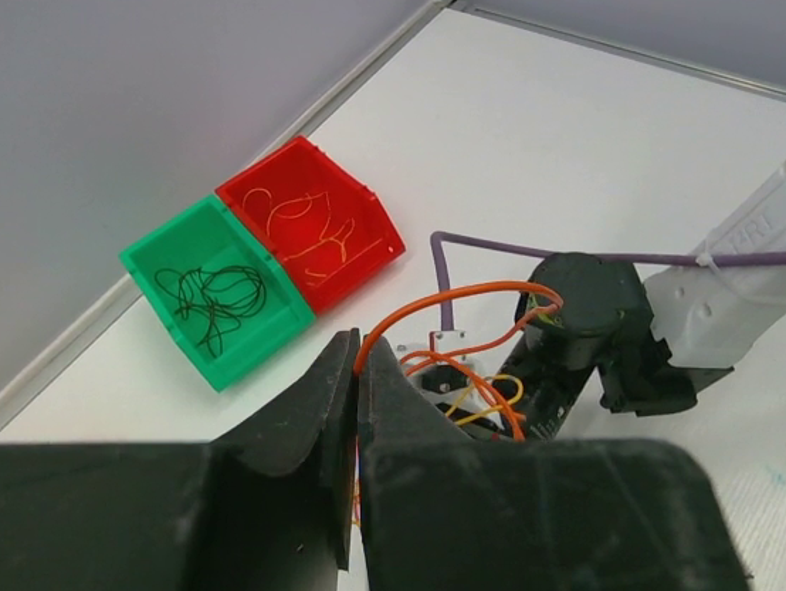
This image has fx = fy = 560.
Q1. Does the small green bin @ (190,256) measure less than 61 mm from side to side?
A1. nope

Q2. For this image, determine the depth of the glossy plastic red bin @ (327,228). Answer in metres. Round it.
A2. 0.65 m

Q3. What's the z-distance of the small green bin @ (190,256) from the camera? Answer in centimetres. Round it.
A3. 63 cm

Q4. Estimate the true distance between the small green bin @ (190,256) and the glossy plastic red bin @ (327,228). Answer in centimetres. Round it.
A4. 16 cm

